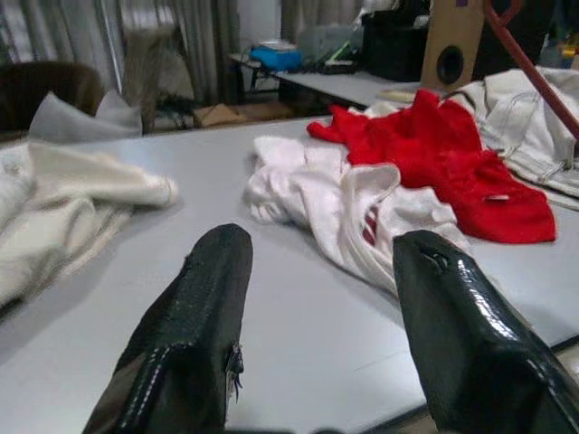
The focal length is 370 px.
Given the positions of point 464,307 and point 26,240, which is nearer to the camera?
point 464,307

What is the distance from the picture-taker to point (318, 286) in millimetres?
338

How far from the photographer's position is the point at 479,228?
40.7 centimetres

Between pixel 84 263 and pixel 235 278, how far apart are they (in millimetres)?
348

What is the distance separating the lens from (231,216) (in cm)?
45.5

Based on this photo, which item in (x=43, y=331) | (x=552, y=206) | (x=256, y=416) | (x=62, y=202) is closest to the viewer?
(x=256, y=416)

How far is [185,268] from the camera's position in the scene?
7.5cm

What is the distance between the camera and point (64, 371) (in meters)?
0.263

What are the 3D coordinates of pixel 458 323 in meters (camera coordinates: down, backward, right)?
(0.018, -0.065, 0.029)

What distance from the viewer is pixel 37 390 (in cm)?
25.2

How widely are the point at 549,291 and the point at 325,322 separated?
0.691ft

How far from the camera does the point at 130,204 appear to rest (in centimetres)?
45.0

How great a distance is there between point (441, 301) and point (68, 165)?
43.8 centimetres

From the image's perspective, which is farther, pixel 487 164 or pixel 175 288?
pixel 487 164

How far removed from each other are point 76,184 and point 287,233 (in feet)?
0.774

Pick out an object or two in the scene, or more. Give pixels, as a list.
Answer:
- grey table [272, 316]

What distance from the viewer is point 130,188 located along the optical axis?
0.434m

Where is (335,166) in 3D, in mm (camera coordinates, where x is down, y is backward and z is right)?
(-75, -543, 62)
